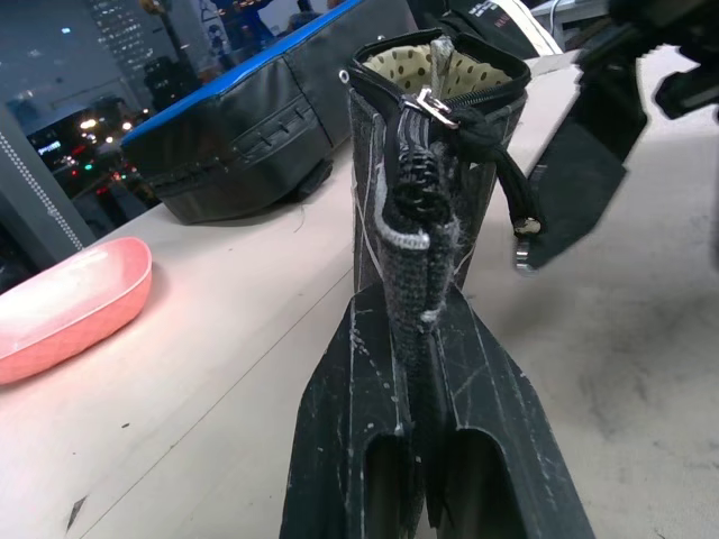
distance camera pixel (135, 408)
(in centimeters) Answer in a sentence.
From the viewpoint of this photo, pixel (135, 408) is 25.1 cm away.
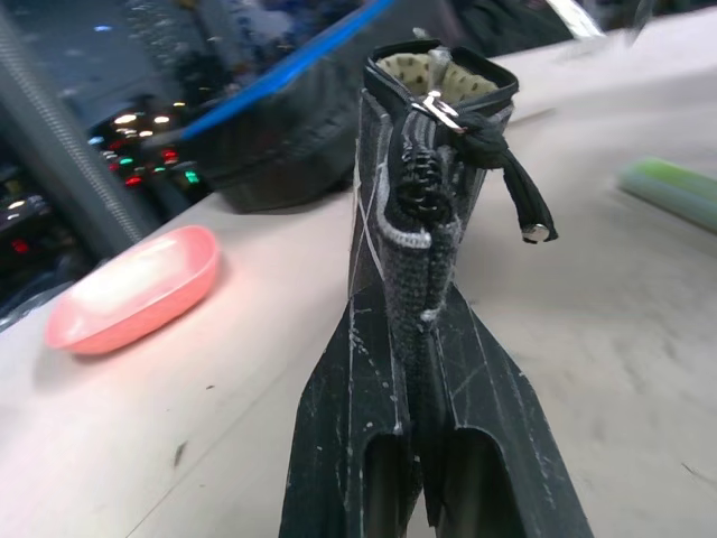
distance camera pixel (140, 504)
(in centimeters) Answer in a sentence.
From the viewpoint of this photo, pixel (140, 504) is 21.8 cm away.
